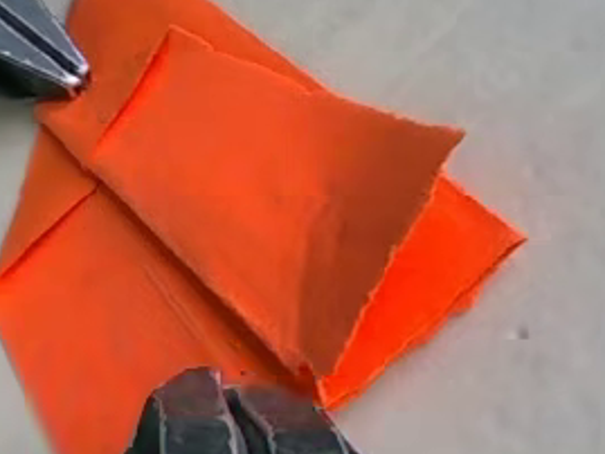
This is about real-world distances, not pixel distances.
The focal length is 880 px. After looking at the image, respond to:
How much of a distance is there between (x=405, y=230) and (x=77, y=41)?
0.10 m

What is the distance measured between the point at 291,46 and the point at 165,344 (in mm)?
62

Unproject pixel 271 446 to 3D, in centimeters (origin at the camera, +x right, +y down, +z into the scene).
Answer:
(-0.3, 1.9, 7.7)

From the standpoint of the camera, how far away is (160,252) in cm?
15.6

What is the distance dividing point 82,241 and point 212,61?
43 mm

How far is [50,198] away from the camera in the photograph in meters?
0.18

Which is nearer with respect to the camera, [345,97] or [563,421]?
[563,421]

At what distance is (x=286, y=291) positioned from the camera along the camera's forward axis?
137mm

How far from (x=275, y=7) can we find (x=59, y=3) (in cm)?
6.7

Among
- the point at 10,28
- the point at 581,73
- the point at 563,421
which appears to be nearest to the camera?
the point at 563,421

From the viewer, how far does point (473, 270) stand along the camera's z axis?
12.7 centimetres

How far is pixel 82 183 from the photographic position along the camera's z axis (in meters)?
0.17

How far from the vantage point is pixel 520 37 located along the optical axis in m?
0.15

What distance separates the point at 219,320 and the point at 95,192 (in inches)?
1.84

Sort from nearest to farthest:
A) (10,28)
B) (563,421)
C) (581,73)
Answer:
(563,421) < (581,73) < (10,28)

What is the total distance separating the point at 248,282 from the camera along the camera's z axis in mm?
141

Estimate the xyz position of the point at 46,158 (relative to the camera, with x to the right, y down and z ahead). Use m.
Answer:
(-0.055, -0.015, 0.185)

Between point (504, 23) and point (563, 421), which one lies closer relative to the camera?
point (563, 421)

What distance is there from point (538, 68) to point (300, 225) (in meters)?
0.04

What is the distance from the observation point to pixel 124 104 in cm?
17.9

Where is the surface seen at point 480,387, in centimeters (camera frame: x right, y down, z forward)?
(2.3, 2.2, 12.0)

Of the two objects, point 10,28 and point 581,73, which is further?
point 10,28

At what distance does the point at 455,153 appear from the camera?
139 mm
